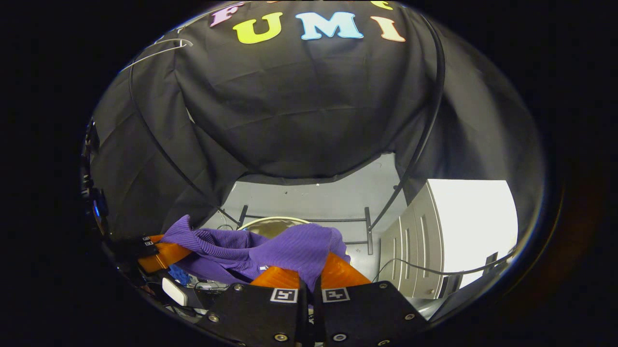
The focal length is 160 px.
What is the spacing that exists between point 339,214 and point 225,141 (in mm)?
1000

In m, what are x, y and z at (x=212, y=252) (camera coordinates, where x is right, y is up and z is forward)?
(-0.108, -0.095, 0.128)

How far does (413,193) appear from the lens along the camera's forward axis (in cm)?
92.2

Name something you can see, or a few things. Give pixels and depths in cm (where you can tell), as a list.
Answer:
- empty hanger hook (167, 48)
- white cabinet (434, 231): 27.1 cm
- garment (289, 250): 10.6 cm

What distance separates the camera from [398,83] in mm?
720

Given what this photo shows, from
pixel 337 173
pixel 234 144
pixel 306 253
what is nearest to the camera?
pixel 306 253

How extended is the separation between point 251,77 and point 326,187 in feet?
3.250

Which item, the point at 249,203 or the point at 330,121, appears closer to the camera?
the point at 330,121

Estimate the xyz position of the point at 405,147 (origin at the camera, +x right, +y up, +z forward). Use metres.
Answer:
(0.793, 0.280, 1.084)

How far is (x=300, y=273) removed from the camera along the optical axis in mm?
87

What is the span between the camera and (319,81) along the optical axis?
74.8 centimetres

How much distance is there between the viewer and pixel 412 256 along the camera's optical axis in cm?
33.9

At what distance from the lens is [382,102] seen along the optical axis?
0.833 metres

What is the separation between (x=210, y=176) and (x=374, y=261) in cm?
127.1

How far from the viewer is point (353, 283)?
7.2 centimetres

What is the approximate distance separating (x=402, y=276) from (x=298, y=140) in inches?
41.03

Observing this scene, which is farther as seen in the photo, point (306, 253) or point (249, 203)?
point (249, 203)

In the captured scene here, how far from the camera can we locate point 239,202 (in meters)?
1.129
